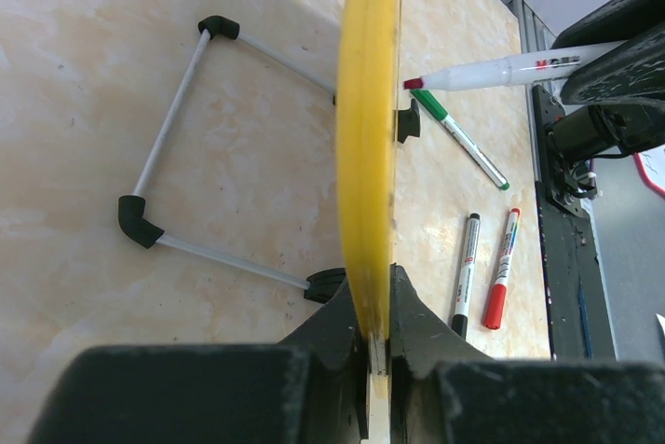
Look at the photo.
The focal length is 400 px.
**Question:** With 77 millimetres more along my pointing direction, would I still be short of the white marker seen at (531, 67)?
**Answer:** no

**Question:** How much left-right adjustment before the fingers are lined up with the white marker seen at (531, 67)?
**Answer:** right by 52 millimetres

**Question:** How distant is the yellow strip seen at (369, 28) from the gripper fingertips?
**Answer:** about 101 millimetres

